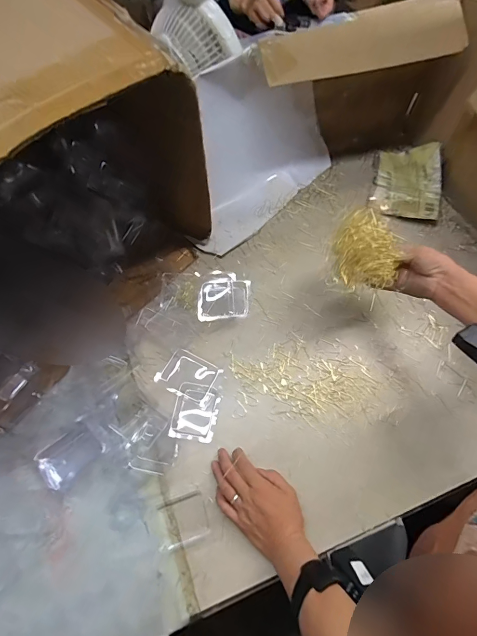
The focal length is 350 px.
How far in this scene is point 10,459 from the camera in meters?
0.521

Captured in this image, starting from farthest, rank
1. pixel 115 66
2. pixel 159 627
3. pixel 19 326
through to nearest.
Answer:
pixel 19 326 > pixel 159 627 > pixel 115 66

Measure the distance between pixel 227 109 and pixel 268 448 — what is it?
62.7cm

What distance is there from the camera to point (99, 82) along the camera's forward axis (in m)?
0.360

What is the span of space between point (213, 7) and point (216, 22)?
3.0 cm

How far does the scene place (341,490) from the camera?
0.516m

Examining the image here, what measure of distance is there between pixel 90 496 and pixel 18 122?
1.563ft

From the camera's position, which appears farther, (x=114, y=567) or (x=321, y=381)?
(x=321, y=381)

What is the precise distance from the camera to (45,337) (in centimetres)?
58.5

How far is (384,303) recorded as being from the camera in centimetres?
64.9

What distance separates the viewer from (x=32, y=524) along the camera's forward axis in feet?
1.588

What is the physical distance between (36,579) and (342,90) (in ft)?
3.236

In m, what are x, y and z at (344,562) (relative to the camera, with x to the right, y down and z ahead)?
(0.124, 0.284, 0.409)

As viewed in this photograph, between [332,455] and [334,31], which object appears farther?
[334,31]

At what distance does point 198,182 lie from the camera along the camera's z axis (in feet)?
1.923

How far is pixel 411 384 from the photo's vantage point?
0.579 meters

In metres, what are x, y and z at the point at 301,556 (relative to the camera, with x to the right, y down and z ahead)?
(0.075, 0.285, 0.420)

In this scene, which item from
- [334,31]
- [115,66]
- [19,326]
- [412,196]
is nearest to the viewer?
[115,66]

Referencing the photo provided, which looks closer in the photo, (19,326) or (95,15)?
(95,15)

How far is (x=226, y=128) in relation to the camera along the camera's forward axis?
0.701 meters

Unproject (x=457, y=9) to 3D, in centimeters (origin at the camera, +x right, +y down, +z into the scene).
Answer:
(37.9, -53.4, 60.9)

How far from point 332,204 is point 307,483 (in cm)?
55.9

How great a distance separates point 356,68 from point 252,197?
0.305m
